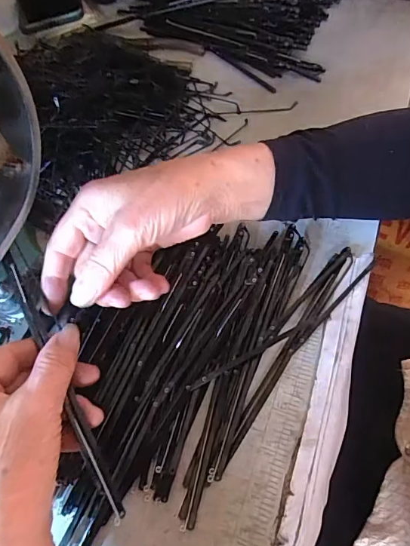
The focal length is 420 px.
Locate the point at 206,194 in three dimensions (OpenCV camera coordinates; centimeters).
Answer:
(0.1, -4.9, 25.7)

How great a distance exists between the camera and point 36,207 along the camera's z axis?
0.367 metres

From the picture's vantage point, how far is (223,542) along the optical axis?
246mm

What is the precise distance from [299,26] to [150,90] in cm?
17.9

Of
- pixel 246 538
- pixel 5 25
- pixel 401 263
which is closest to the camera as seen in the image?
pixel 246 538

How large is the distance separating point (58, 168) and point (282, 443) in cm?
29.4

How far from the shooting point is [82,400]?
0.818 ft

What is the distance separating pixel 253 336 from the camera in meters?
0.290

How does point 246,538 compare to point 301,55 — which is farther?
point 301,55

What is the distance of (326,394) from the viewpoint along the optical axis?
275 mm

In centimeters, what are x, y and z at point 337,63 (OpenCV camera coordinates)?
(14.1, -22.1, 43.6)

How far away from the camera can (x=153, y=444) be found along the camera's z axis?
0.267 meters

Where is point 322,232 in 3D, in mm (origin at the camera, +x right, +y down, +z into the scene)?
(94, -33, 336)

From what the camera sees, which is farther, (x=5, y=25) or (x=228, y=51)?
(x=5, y=25)

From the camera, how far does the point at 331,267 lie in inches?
12.47

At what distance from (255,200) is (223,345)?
0.330ft

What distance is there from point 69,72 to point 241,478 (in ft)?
1.360

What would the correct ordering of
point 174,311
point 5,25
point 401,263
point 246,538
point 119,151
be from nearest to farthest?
point 246,538 → point 174,311 → point 119,151 → point 5,25 → point 401,263

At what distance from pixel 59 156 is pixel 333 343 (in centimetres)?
28.2

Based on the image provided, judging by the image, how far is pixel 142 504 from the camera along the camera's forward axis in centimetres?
25.9

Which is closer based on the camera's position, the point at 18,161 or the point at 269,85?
the point at 18,161

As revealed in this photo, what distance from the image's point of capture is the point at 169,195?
250mm

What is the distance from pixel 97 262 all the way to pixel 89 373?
0.068 m
